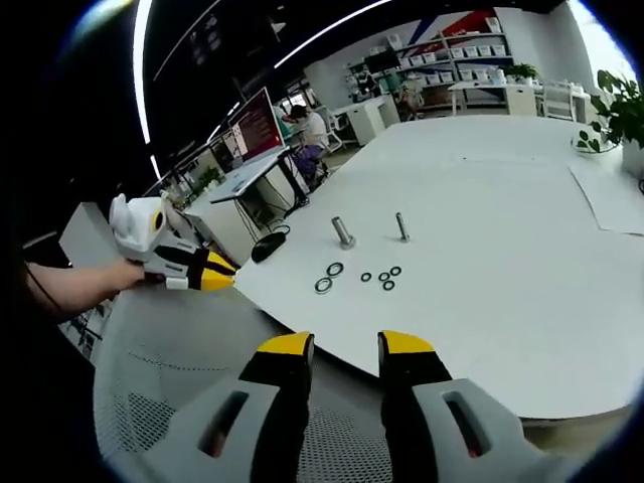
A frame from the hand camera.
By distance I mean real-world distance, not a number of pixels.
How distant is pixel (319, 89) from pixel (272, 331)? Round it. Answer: 243 in
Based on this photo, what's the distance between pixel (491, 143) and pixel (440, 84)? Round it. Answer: 229 in
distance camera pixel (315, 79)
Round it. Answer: 181 in
